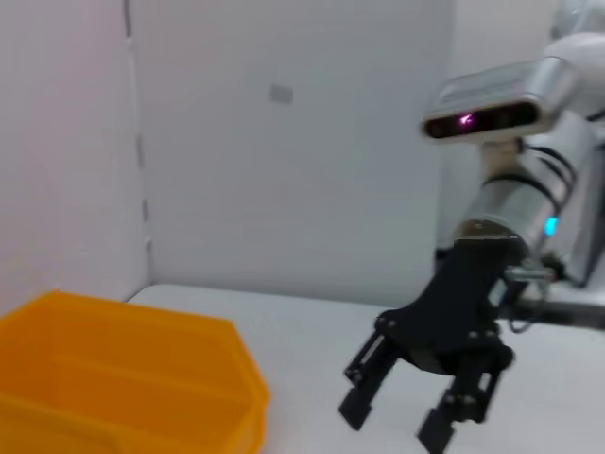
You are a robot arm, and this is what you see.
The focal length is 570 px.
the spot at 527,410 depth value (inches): 21.2
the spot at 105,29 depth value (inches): 27.6
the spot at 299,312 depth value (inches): 28.8
